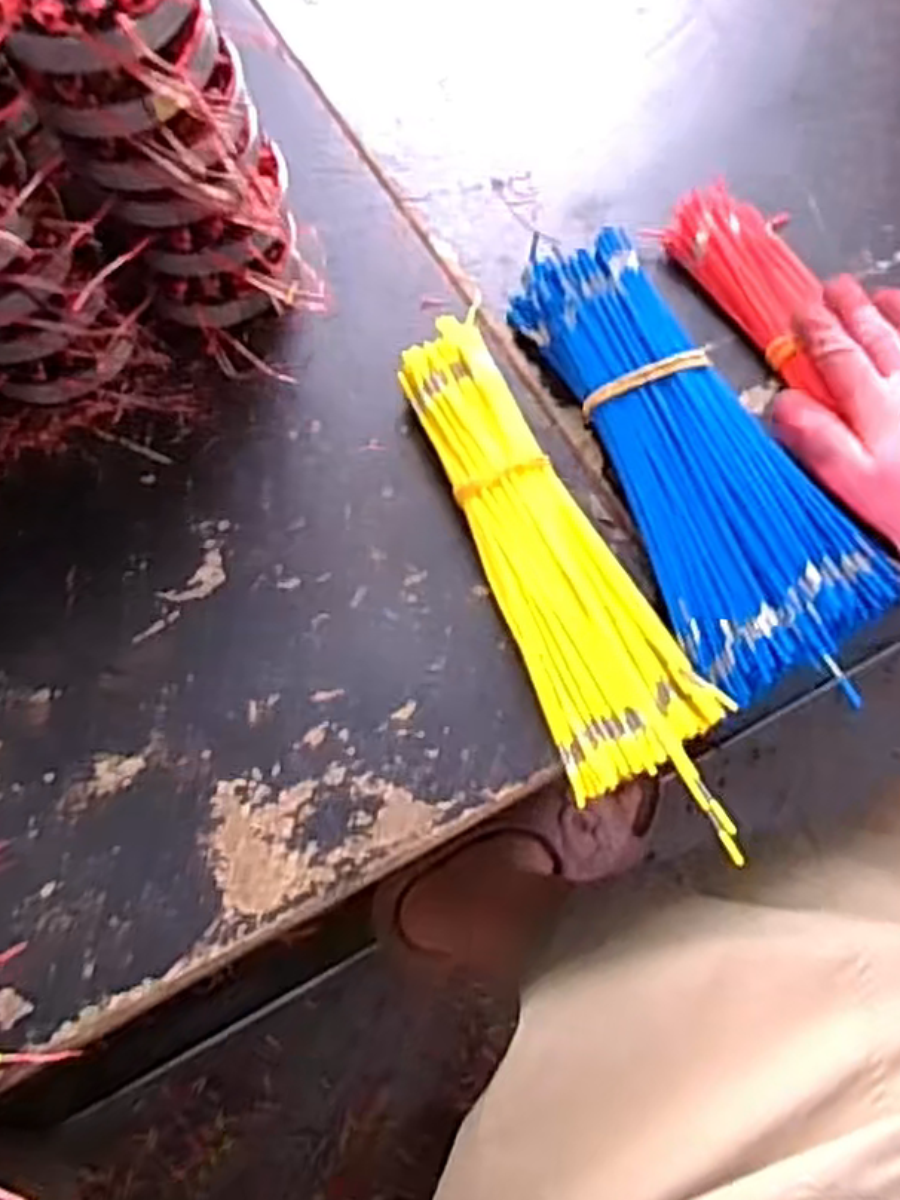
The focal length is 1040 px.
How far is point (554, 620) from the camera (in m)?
0.481
